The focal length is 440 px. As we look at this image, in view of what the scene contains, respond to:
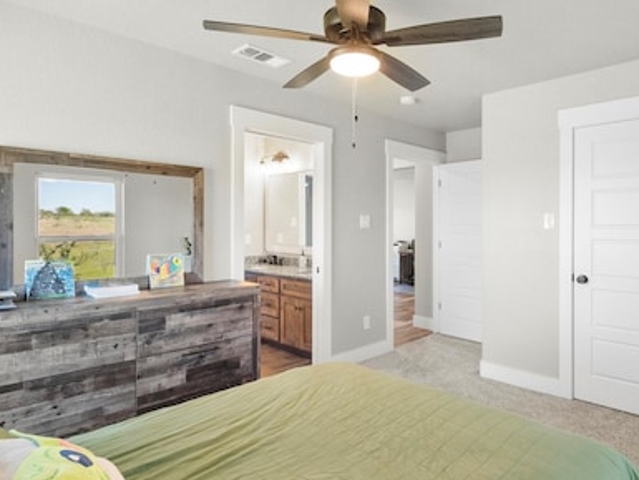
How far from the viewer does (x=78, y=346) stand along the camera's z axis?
2515 mm

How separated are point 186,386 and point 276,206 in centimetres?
357

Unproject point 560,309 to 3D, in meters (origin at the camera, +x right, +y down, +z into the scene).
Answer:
(1.97, 0.56, 3.37)

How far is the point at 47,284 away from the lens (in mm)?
2732

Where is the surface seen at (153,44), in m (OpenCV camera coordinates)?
(-1.09, -1.32, 3.12)

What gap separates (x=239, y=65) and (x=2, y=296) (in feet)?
6.97

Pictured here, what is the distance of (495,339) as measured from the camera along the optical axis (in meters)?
3.85

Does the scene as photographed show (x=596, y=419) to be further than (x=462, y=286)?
No

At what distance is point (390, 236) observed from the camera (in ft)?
15.7

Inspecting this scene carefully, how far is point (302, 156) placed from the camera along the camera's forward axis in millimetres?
5827

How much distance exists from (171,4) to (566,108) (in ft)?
9.50

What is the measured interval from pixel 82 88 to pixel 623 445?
4.03 meters

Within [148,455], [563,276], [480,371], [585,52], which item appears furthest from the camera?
[480,371]

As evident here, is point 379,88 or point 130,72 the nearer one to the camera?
point 130,72

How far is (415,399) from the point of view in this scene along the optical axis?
69.4 inches

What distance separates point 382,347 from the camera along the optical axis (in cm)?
471

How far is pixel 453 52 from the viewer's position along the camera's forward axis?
3003mm

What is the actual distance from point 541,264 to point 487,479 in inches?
108

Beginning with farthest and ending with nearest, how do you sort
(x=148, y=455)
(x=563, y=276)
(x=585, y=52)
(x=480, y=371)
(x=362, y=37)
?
(x=480, y=371), (x=563, y=276), (x=585, y=52), (x=362, y=37), (x=148, y=455)

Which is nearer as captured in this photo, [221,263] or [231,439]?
[231,439]

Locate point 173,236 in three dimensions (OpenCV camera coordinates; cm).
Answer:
(-100, -3, 329)

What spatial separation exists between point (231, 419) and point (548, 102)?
131 inches

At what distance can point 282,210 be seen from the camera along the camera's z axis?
605cm
